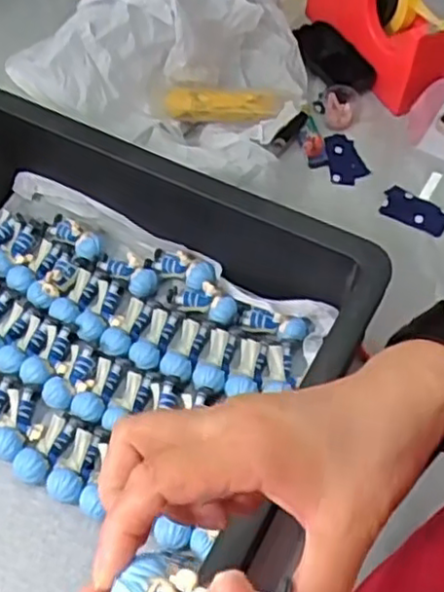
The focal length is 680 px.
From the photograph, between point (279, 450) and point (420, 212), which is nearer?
point (279, 450)

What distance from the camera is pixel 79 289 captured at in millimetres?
594

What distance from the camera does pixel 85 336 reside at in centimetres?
57.3

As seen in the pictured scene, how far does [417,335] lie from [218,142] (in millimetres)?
378

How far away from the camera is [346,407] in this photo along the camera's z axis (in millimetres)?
272

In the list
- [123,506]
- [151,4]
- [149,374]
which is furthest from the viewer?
[151,4]

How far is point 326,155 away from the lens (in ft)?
2.134

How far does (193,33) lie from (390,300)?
31.1cm

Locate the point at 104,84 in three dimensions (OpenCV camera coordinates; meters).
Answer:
(-0.112, -0.202, 0.644)

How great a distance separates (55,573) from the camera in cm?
48.9

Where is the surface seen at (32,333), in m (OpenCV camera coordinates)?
(-0.161, 0.032, 0.572)

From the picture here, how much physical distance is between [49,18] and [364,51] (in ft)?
1.214

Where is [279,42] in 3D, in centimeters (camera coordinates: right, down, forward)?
(5.9, -25.7, 68.6)

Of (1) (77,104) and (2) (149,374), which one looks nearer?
(2) (149,374)

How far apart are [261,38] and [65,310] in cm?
33.9

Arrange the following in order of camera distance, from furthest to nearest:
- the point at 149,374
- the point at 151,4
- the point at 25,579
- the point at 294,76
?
the point at 294,76 → the point at 151,4 → the point at 149,374 → the point at 25,579

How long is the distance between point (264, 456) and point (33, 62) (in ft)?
1.669

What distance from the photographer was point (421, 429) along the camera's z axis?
268 millimetres

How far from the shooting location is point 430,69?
62.9 centimetres

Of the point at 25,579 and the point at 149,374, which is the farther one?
the point at 149,374

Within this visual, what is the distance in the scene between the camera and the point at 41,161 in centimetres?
60.4

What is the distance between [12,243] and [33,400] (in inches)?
6.43

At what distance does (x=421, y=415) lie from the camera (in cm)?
27.0
